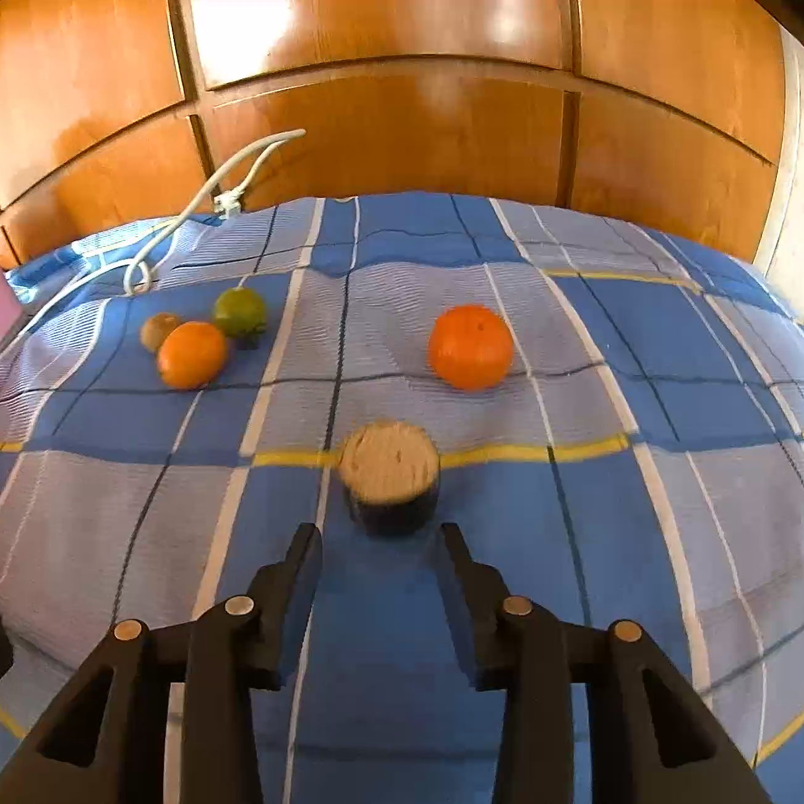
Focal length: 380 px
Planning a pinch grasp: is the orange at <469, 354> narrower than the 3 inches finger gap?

Yep.

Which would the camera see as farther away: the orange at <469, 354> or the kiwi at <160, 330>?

kiwi

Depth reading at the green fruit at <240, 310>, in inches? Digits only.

7.6

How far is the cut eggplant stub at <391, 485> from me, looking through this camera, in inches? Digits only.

4.5

